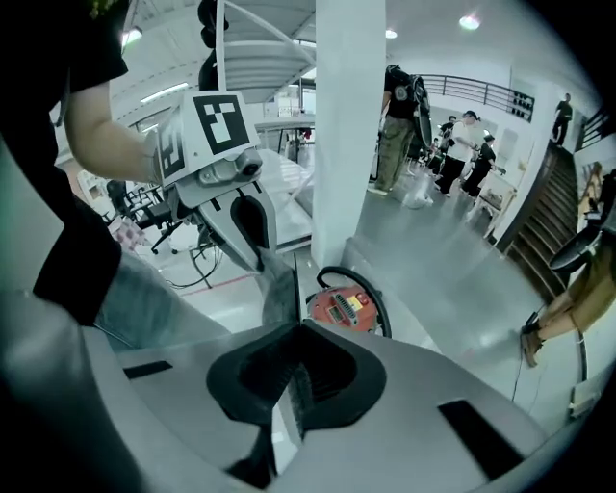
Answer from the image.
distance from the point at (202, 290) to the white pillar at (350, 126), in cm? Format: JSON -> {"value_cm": 154}
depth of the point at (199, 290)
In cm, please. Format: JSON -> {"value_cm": 107}
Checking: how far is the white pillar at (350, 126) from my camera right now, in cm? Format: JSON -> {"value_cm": 55}
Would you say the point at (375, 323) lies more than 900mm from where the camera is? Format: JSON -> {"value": false}
